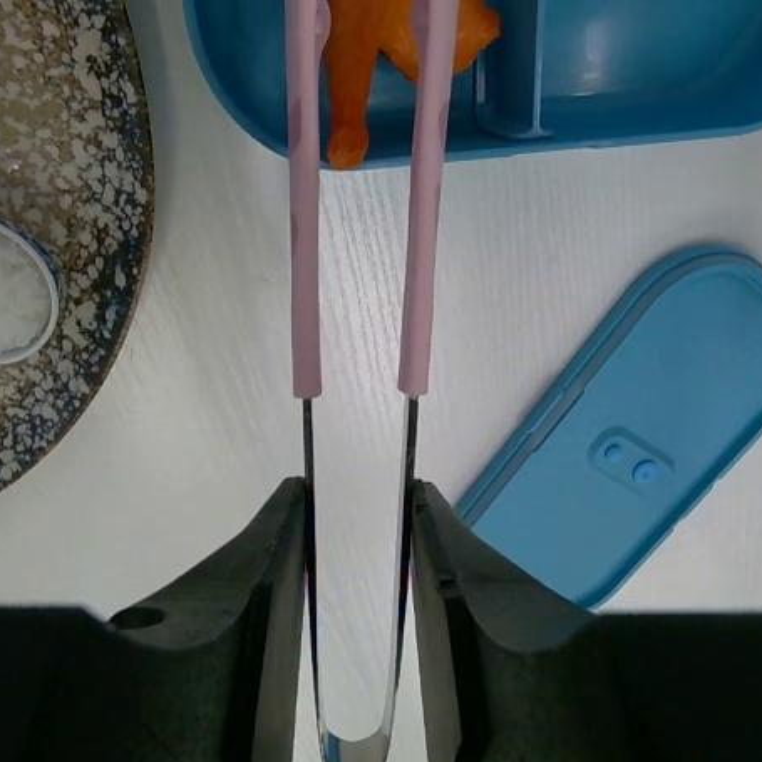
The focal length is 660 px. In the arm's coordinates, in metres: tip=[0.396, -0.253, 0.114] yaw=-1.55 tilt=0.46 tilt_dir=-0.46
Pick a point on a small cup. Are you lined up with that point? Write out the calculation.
Small cup: at (41, 255)
Spot straight below the gripper: (304, 340)
Error right in the image ~ -0.076 m
Error up in the image ~ 0.042 m
Image right, in the arm's axes = (cos(yaw), sin(yaw)) = (cos(-1.55), sin(-1.55)) = (0.021, -1.000)
Image up, in the arm's axes = (-sin(yaw), cos(yaw)) = (1.000, 0.021)
Move = error right * image right + error up * image up = -0.076 * (0.021, -1.000) + 0.042 * (1.000, 0.021) = (0.040, 0.077) m
New position = tip + move = (0.396, -0.253) + (0.040, 0.077) = (0.436, -0.176) m
Distance to move = sqrt(0.040**2 + 0.077**2) = 0.087 m
Lined up (within 0.02 m)? 0.087 >= 0.02, so no
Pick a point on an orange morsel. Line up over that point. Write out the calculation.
Orange morsel: at (345, 87)
Spot straight below the gripper: (304, 340)
Error right in the image ~ 0.007 m
Error up in the image ~ 0.084 m
Image right, in the arm's axes = (cos(yaw), sin(yaw)) = (cos(-1.55), sin(-1.55)) = (0.021, -1.000)
Image up, in the arm's axes = (-sin(yaw), cos(yaw)) = (1.000, 0.021)
Move = error right * image right + error up * image up = 0.007 * (0.021, -1.000) + 0.084 * (1.000, 0.021) = (0.084, -0.005) m
New position = tip + move = (0.396, -0.253) + (0.084, -0.005) = (0.480, -0.258) m
Distance to move = sqrt(0.084**2 + (-0.005)**2) = 0.084 m
Lined up to begin with (within 0.02 m)? 0.084 >= 0.02, so no
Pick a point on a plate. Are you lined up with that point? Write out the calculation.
Plate: at (44, 146)
Spot straight below the gripper: (304, 340)
Error right in the image ~ -0.074 m
Error up in the image ~ 0.068 m
Image right, in the arm's axes = (cos(yaw), sin(yaw)) = (cos(-1.55), sin(-1.55)) = (0.021, -1.000)
Image up, in the arm's axes = (-sin(yaw), cos(yaw)) = (1.000, 0.021)
Move = error right * image right + error up * image up = -0.074 * (0.021, -1.000) + 0.068 * (1.000, 0.021) = (0.066, 0.075) m
New position = tip + move = (0.396, -0.253) + (0.066, 0.075) = (0.462, -0.178) m
Distance to move = sqrt(0.066**2 + 0.075**2) = 0.100 m
Lined up (within 0.02 m)? 0.100 >= 0.02, so no
